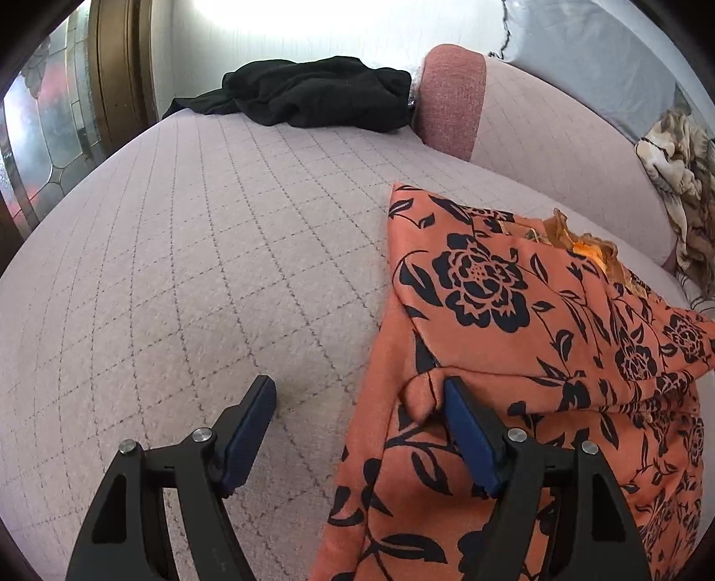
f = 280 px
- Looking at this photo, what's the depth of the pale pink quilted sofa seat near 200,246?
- The pale pink quilted sofa seat near 200,246 sits about 7 inches away.
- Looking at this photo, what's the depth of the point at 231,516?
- The point at 231,516 sits about 3 inches away.
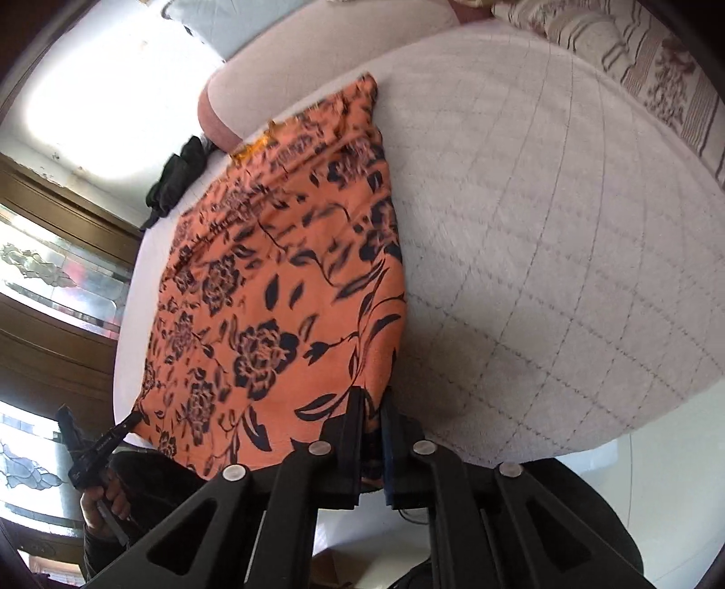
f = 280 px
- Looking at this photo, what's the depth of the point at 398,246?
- The point at 398,246 sits about 7 inches away.
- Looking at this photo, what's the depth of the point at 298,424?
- The point at 298,424 sits about 7 inches away.
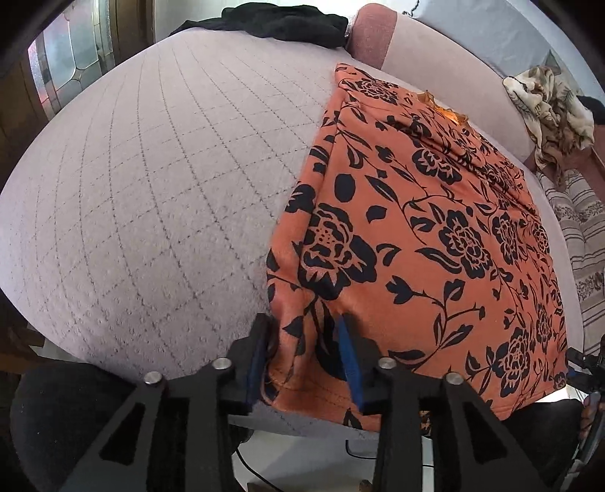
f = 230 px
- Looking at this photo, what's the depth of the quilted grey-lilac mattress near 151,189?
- The quilted grey-lilac mattress near 151,189 sits about 6 inches away.
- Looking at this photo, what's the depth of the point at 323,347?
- The point at 323,347 sits about 5 inches away.
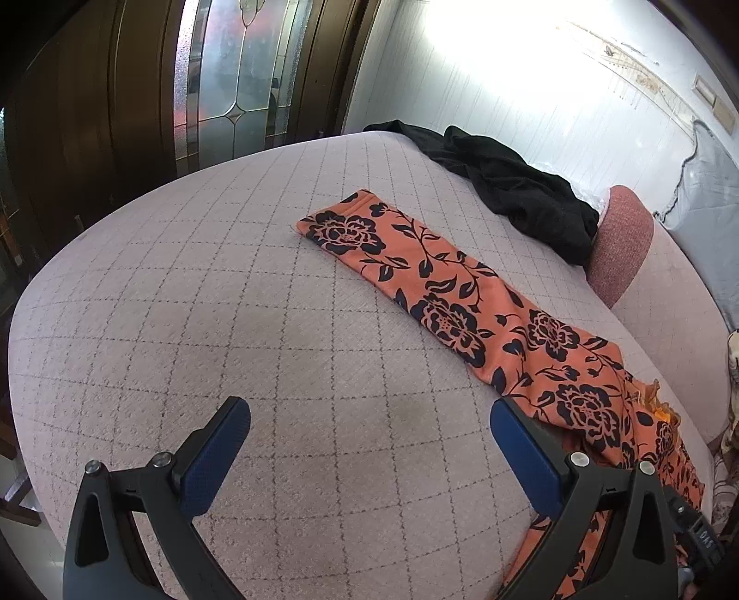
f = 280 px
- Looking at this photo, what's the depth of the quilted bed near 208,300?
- The quilted bed near 208,300 sits about 7 inches away.
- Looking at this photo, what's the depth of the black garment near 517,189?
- The black garment near 517,189 sits about 15 inches away.
